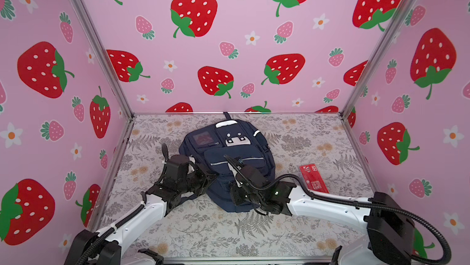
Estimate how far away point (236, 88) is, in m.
1.16
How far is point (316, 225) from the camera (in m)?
0.86
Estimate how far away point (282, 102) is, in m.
1.22
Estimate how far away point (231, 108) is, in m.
1.26
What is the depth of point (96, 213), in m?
0.94
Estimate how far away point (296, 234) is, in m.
0.84
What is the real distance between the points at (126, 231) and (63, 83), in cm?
61.0
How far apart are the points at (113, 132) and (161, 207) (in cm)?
78.2
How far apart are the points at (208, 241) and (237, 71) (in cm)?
75.1
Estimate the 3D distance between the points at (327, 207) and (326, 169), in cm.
55.9
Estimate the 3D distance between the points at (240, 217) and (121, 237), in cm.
51.9
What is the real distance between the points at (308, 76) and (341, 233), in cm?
70.9
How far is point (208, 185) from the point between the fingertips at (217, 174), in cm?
7.1
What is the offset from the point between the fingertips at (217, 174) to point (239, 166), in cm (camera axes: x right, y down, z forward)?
7.7, -4.6, -12.2
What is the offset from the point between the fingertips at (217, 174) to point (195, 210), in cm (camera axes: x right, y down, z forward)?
-9.0, 15.5, 5.7
